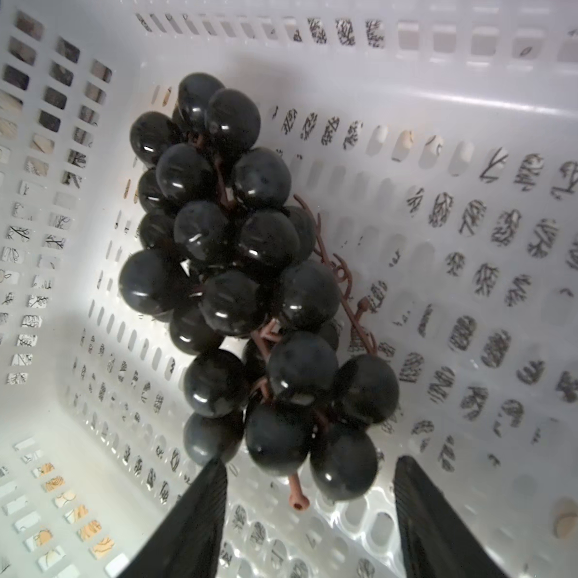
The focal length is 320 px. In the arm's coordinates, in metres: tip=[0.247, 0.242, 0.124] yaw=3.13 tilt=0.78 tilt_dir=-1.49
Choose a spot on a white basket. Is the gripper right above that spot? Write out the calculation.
White basket: at (560, 235)
Where the gripper would land: (312, 464)
Offset right in the picture ≈ 0.077 m
Offset up in the picture ≈ 0.064 m
Picture right, in the arm's axes = (cos(yaw), sin(yaw)) = (cos(3.13), sin(3.13)) = (-1.000, 0.012)
Picture up, in the arm's axes = (-sin(yaw), cos(yaw)) = (-0.012, -1.000)
Move = offset right × picture right + offset up × picture up = 0.077 × (-1.000, 0.012) + 0.064 × (-0.012, -1.000) = (-0.078, -0.063) m
Goal = tip + move = (0.247, 0.242) + (-0.078, -0.063) = (0.169, 0.179) m
Length of the move = √((-0.078)² + (-0.063)²) = 0.100 m
Lined up (within 0.02 m)? 0.100 ≥ 0.02, so no
